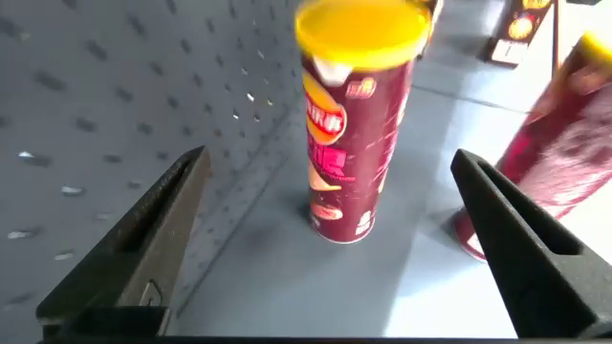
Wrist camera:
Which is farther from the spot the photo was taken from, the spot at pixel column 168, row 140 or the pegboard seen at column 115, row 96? spot at pixel column 168, row 140
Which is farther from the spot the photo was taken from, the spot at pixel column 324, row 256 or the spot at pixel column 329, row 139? spot at pixel column 324, row 256
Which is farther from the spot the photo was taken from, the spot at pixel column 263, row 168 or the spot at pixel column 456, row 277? spot at pixel column 263, row 168
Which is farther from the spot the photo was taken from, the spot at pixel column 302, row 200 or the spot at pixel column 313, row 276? spot at pixel column 302, row 200
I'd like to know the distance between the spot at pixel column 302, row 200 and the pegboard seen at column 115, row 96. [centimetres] 20.5
